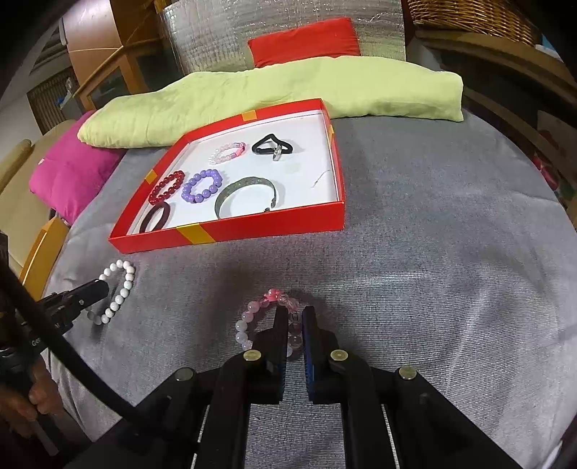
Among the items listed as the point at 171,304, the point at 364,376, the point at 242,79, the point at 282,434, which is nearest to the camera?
the point at 364,376

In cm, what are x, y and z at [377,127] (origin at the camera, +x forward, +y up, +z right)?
(28.1, 19.3, 13.0)

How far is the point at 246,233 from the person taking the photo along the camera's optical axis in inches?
7.04

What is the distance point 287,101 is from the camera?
32.2 cm

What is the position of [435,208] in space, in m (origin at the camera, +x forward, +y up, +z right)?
(0.171, 0.042, 0.132)

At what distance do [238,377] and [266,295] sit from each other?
82 millimetres

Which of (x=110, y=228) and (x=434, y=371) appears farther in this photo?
(x=110, y=228)

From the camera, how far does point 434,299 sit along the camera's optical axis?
0.124m

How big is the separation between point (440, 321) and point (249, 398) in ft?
0.396

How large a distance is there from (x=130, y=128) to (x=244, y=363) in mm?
522

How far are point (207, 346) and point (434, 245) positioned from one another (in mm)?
184

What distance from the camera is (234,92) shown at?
1.083 feet

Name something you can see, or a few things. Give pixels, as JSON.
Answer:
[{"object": "pink bead bracelet", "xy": [265, 314]}]

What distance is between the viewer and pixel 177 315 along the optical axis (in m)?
0.154

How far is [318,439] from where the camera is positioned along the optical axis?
0.092m

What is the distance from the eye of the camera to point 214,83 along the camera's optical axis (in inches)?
14.45

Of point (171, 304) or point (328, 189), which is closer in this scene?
point (171, 304)

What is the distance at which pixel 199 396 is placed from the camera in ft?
0.202
